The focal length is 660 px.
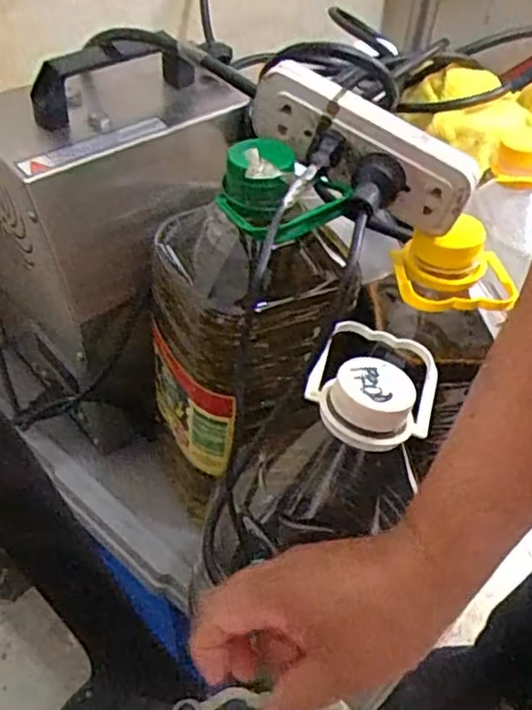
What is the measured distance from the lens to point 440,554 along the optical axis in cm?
32.3

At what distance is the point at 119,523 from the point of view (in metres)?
0.601

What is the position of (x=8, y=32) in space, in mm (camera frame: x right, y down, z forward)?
(-224, -281, 596)

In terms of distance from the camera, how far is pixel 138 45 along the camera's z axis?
495 mm

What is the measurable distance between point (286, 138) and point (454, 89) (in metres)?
0.259

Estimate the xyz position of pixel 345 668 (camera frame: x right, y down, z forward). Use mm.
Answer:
(39, 155, 322)

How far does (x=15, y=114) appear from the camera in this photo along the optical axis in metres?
0.498

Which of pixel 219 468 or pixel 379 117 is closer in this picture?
pixel 379 117

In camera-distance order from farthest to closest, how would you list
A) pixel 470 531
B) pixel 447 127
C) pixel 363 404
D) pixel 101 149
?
pixel 447 127 → pixel 101 149 → pixel 363 404 → pixel 470 531

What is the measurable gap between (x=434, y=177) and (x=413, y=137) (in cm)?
3.0

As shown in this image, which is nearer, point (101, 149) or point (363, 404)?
point (363, 404)

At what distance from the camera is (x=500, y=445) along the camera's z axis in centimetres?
32.1

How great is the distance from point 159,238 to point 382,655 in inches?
12.87

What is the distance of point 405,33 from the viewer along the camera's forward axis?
107.5 cm

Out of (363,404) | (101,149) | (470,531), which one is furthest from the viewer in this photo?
(101,149)

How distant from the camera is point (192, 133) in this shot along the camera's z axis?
53.3 cm

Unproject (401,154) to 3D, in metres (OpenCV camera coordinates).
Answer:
(0.087, -0.128, 0.426)

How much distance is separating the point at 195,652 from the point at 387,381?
0.189 m

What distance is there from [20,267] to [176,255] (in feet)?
0.531

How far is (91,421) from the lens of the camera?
0.641 meters

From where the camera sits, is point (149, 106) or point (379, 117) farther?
point (149, 106)

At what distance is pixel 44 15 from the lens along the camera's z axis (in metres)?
0.617

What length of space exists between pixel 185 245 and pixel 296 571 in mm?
243
